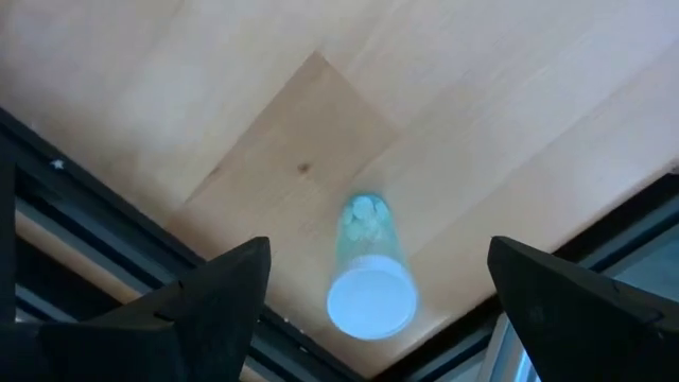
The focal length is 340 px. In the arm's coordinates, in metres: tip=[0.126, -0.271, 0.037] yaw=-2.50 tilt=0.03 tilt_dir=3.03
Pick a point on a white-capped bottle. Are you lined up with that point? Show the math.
White-capped bottle: at (369, 284)
Spot straight below the gripper: (374, 254)
Error right in the picture ≈ -0.003 m
Error up in the picture ≈ 0.000 m
Picture right, in the arm's axes = (cos(yaw), sin(yaw)) = (cos(-2.50), sin(-2.50)) = (-0.801, -0.598)
Picture up, in the arm's axes = (-sin(yaw), cos(yaw)) = (0.598, -0.801)
Move = error right × picture right + error up × picture up = -0.003 × (-0.801, -0.598) + 0.000 × (0.598, -0.801) = (0.002, 0.002) m
Target = tip + move = (0.126, -0.271) + (0.002, 0.002) = (0.128, -0.269) m
Distance to move = √(0.002² + 0.002²) = 0.003 m
Lined up (within 0.02 m)? 0.003 < 0.02, so yes
